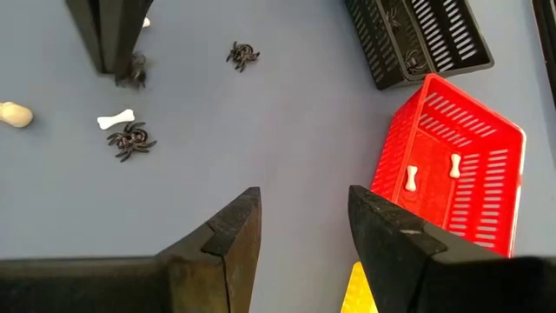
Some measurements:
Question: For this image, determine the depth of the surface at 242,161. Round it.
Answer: 9 inches.

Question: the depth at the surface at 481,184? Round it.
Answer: 10 inches.

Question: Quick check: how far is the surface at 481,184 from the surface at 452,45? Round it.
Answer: 6 inches.

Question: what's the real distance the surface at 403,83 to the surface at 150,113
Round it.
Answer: 9 inches.

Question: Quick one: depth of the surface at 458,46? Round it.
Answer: 12 inches.

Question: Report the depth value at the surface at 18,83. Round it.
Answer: 8 inches.

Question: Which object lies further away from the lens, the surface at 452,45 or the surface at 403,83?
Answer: The surface at 452,45.

